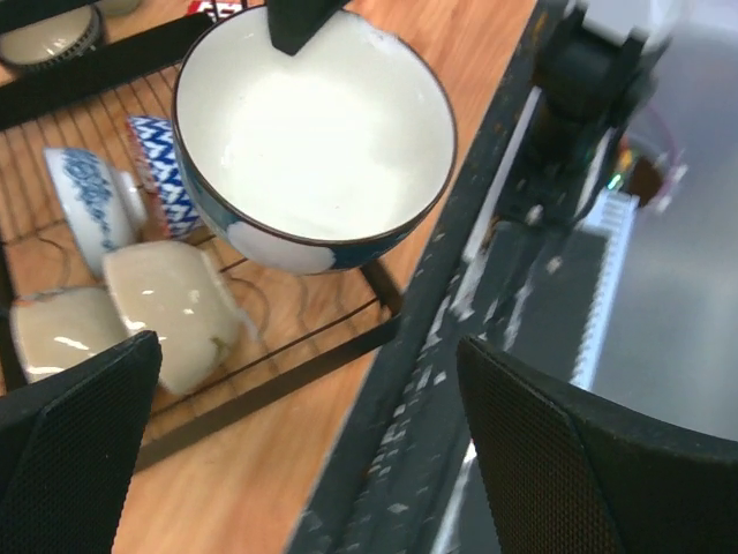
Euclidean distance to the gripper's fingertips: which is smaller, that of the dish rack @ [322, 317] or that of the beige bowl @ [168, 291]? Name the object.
the beige bowl
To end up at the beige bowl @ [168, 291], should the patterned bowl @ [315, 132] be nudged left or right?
left
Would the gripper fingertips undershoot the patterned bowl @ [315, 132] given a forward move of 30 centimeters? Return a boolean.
false
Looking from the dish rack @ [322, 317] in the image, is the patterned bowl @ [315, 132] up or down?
up
